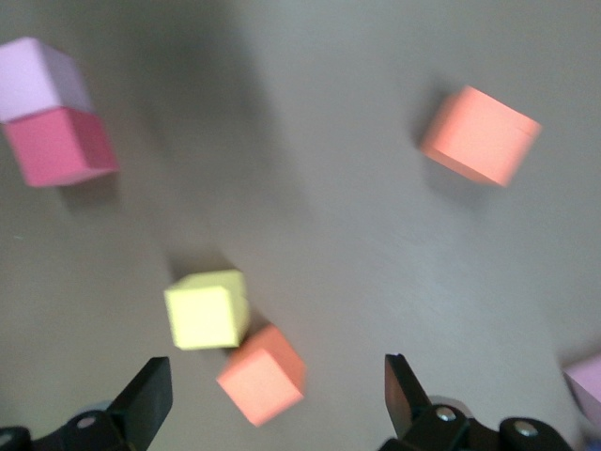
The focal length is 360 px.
Loading items starting from the right side of the image, is the red block at pixel (261, 378) loaded before or after the pink block at pixel (61, 146)?
=> before
In image coordinates where x increases rightward, what sign, negative or positive, does the horizontal displacement from the purple block at pixel (40, 77) to the red block at pixel (261, 378) have?
=> positive
If this photo were cropped to just its left half, would most of the purple block at pixel (40, 77) survive the crop?
=> yes
Sorting the red block at pixel (261, 378) and the pink block at pixel (61, 146) by pixel row counted from the top, smallest first, which ends up first in the list: the pink block at pixel (61, 146) or the red block at pixel (261, 378)?
=> the pink block
